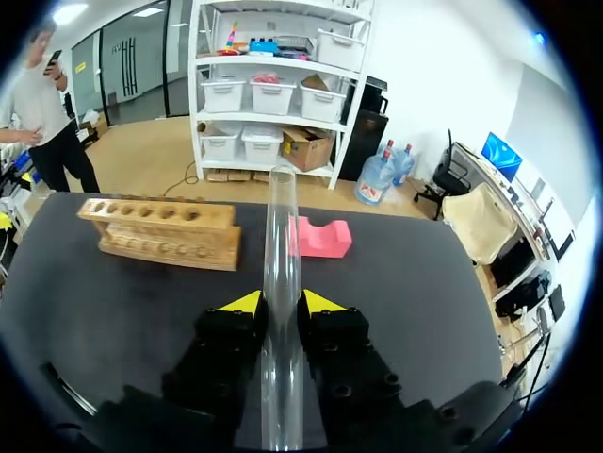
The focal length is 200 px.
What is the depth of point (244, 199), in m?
1.482
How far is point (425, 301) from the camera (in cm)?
24.8
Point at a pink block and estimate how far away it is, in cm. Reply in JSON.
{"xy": [320, 239], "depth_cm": 28.1}
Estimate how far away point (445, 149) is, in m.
1.760
